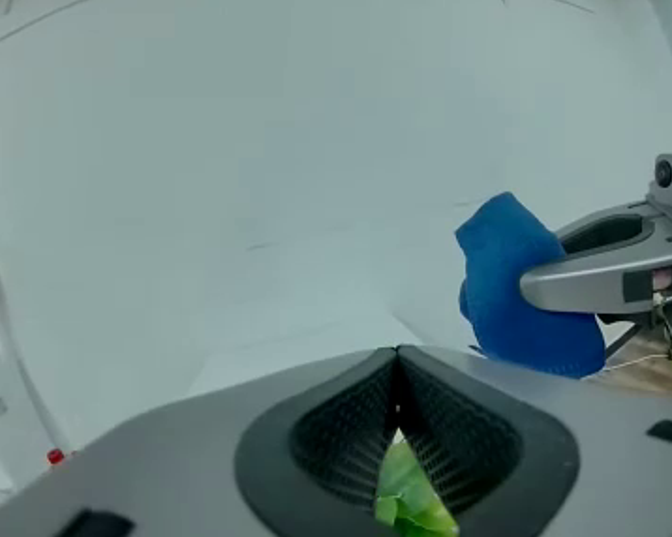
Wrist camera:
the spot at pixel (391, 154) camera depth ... 92 centimeters.
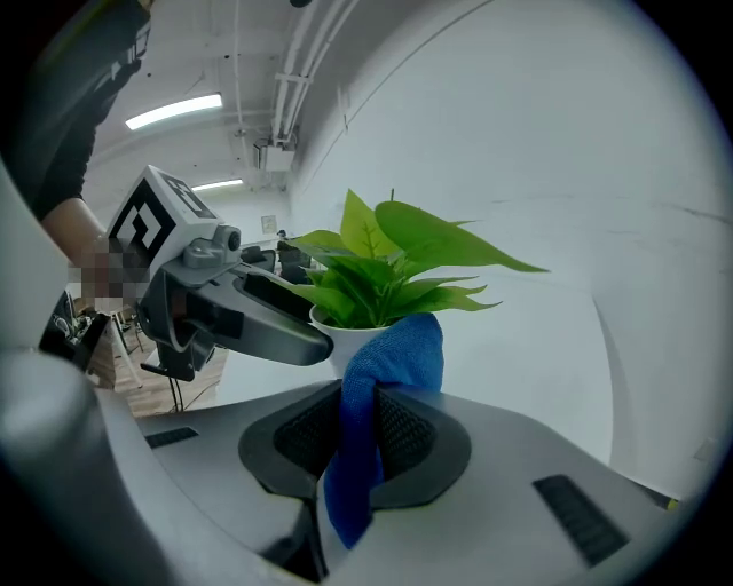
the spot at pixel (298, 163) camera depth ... 334 centimeters.
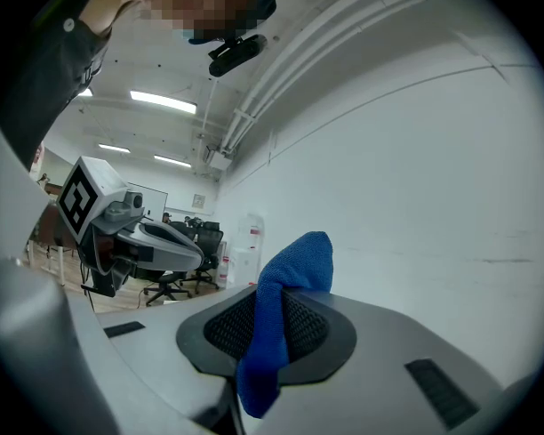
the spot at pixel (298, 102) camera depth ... 160 centimeters.
